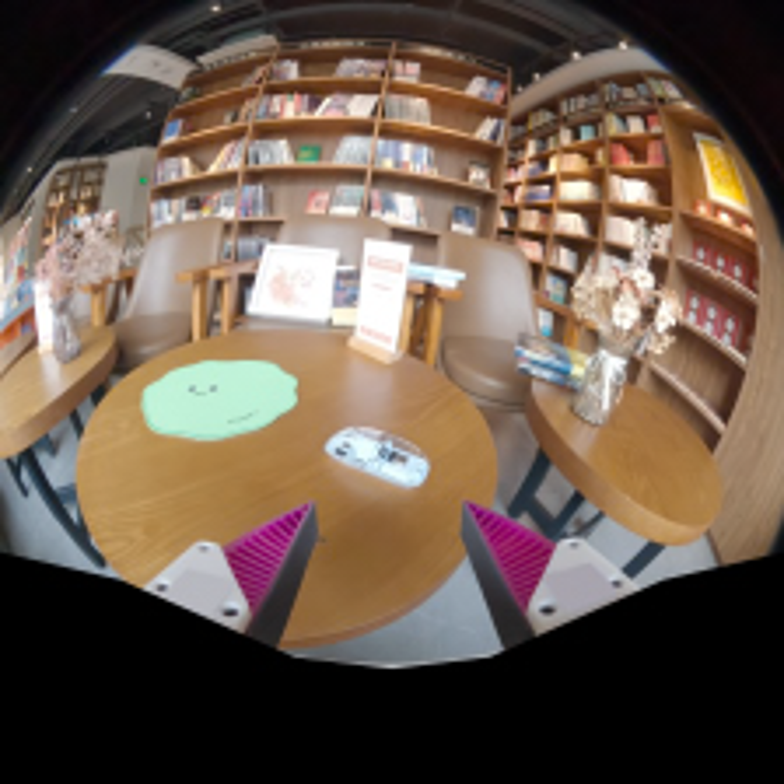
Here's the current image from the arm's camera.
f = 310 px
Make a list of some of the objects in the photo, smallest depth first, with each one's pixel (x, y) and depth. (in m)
green placemat: [208, 400]; 0.378 m
glass vase: [600, 393]; 0.453 m
book stack: [540, 358]; 0.626 m
brown leather chair: [155, 320]; 0.912 m
white framed picture: [292, 281]; 1.034 m
brown leather chair: [481, 330]; 1.197 m
book stack: [260, 152]; 1.399 m
book stack: [400, 155]; 1.532 m
book stack: [253, 201]; 1.626 m
book stack: [348, 201]; 1.693 m
book stack: [400, 208]; 1.737 m
book stack: [579, 187]; 1.897 m

